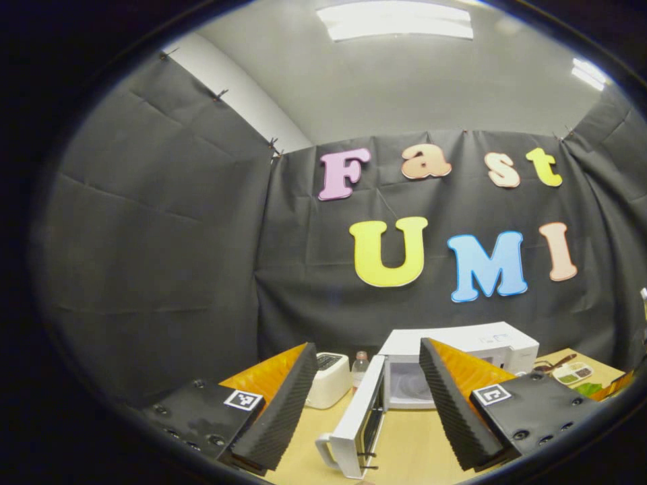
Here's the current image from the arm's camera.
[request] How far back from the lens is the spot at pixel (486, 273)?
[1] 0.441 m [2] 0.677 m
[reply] [2] 0.677 m
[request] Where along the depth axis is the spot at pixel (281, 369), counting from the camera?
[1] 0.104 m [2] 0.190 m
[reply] [1] 0.104 m
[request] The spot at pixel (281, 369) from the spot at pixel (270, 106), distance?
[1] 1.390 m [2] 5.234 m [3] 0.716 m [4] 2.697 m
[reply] [4] 2.697 m
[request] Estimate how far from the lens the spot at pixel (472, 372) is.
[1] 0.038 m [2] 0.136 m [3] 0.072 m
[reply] [3] 0.072 m
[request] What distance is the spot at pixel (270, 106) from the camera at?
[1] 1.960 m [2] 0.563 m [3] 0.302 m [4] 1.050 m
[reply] [1] 1.960 m
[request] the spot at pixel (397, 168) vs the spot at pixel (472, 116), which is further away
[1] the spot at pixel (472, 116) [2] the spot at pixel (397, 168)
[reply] [1] the spot at pixel (472, 116)
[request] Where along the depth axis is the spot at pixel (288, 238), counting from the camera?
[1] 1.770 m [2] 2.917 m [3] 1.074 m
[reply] [3] 1.074 m
